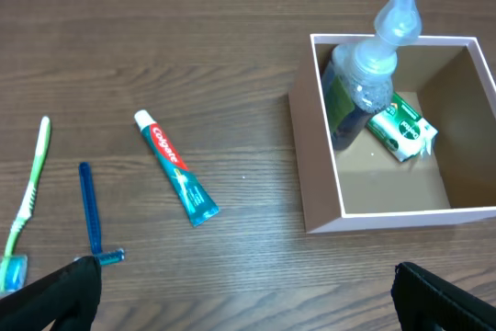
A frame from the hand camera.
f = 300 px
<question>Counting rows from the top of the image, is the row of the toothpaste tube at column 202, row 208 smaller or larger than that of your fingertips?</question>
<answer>The row number is smaller for the toothpaste tube at column 202, row 208.</answer>
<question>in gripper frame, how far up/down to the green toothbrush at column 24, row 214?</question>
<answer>Move the gripper 107mm down.</answer>
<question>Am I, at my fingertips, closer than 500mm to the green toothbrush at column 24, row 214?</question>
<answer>Yep</answer>
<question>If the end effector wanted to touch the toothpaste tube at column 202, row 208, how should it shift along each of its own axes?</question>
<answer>It's 49mm left, 108mm down and 195mm forward.</answer>
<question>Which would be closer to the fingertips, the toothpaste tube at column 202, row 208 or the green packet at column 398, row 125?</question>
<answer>It's the toothpaste tube.</answer>
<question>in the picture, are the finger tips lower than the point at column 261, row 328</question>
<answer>Nope.</answer>
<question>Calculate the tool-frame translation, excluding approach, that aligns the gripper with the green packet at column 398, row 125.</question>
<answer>Shift 177mm right and 39mm down.</answer>
